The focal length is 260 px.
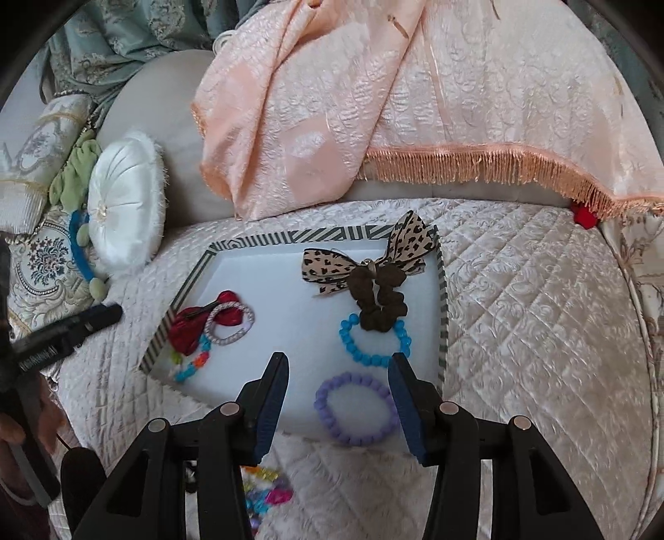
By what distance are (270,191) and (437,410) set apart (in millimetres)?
421

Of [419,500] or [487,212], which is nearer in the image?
[419,500]

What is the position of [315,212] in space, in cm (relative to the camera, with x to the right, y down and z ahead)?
(-3.2, -13.9, 41.7)

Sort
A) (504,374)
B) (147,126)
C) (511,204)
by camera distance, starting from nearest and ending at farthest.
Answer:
(504,374) < (511,204) < (147,126)

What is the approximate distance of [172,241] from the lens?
0.54 metres

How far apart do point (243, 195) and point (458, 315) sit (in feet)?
1.29

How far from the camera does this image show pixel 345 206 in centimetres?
40.5

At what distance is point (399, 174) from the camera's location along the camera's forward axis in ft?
1.09

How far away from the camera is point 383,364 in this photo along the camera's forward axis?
21.2 cm

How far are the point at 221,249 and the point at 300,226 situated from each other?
0.13 m

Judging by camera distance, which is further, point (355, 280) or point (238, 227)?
point (238, 227)

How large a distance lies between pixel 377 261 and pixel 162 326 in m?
0.28

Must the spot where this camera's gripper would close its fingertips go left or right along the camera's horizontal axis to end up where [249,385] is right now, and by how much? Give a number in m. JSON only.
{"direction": "left", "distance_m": 0.034}

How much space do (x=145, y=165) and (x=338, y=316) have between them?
1.808 feet

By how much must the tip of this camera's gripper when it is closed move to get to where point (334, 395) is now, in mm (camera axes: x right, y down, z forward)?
(-1, 49, 78)

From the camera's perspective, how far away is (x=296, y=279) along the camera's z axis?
0.31 metres

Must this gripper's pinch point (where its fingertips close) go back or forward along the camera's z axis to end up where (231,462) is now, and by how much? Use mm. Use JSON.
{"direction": "back", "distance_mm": 75}

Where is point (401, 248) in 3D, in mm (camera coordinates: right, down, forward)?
(71, -49, 262)

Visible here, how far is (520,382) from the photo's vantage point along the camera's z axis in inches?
6.57

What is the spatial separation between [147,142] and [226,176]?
27.5 centimetres

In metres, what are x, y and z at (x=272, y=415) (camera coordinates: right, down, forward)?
(-0.023, 0.045, 0.087)

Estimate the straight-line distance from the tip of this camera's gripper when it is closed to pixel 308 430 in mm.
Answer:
104

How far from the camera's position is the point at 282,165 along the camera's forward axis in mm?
370

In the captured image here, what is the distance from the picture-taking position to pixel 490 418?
159 millimetres

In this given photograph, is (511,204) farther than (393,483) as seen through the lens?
Yes

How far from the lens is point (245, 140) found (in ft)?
1.14

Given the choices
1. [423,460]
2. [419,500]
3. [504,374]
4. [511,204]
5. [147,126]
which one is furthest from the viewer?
[147,126]
